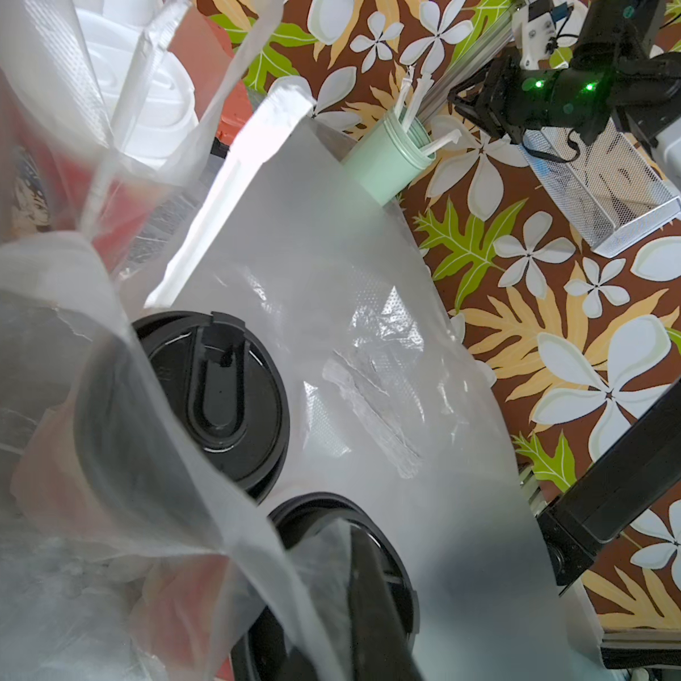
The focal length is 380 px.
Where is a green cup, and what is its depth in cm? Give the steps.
Location: (387, 162)
Endpoints: (361, 185), (422, 124)
Apparent size = sqrt((422 - 361)**2 + (185 - 124)**2) = 86 px
True size ~ 14.6 cm
Distance from the camera = focal length * true size / apparent size = 380 * 14.6 / 86 = 64.5 cm
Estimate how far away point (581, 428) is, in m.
0.70
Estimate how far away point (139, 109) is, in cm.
15.5
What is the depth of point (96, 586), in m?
0.25
